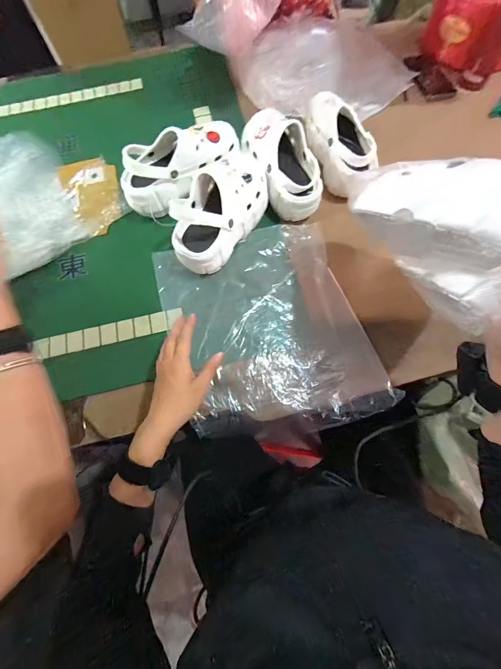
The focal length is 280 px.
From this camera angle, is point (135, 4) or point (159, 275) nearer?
point (159, 275)

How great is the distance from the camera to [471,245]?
0.287 m

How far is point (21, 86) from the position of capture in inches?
29.28

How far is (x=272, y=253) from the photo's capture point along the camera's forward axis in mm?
555

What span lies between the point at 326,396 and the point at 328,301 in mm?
174

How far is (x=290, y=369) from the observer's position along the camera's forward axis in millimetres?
493

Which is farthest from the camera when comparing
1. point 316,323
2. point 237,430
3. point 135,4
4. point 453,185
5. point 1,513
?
point 135,4

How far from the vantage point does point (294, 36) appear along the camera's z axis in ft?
2.297

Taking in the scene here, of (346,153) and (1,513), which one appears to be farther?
(346,153)

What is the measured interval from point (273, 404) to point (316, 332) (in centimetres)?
15.1

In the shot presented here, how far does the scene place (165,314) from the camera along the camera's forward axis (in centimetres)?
52.0

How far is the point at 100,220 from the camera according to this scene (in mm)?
583

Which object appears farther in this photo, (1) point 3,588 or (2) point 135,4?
(2) point 135,4

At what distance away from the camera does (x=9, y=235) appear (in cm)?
49.9

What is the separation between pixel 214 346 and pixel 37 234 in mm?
400

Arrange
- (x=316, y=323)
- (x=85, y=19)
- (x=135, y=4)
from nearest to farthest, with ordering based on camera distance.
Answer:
(x=316, y=323) → (x=85, y=19) → (x=135, y=4)

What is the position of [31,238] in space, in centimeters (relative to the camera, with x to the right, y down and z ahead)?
(-40.8, -17.9, 52.6)

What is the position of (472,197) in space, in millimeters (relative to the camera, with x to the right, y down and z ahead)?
(232, -143, 296)

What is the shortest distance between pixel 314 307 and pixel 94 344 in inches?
16.05

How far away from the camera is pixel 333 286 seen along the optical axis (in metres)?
0.539

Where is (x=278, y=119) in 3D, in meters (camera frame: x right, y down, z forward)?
(0.056, -0.425, 0.560)

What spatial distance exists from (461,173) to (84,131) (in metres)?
1.008

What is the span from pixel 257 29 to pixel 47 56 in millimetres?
798
